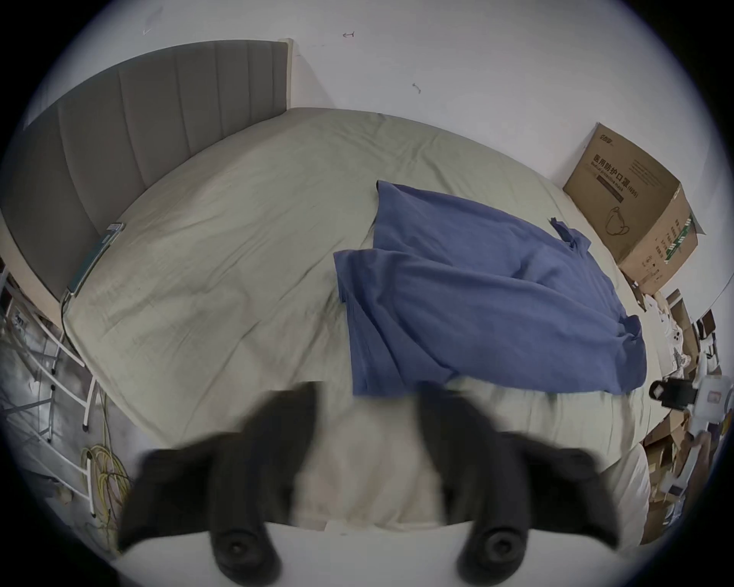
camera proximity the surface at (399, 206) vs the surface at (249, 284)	The surface at (249, 284).
